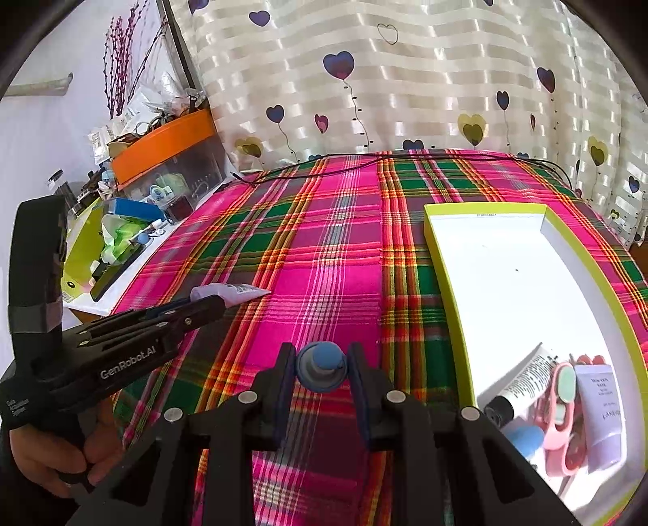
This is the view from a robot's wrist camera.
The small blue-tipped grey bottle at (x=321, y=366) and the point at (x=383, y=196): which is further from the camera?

Measured from the camera, the farther of the small blue-tipped grey bottle at (x=321, y=366) and the point at (x=383, y=196) is the point at (x=383, y=196).

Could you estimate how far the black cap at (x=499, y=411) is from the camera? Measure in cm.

The black cap at (x=499, y=411) has a depth from the camera of 9.4 cm.

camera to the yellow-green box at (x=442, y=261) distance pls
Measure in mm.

Looking through the camera, the yellow-green box at (x=442, y=261) is about 156 mm away.

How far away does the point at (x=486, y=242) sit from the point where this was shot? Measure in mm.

Looking through the camera, the point at (x=486, y=242) is about 200 mm away.

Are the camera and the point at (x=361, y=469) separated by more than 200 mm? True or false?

False

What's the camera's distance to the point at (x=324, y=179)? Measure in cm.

In camera coordinates, the point at (x=324, y=179) has a depth of 40.1 cm.

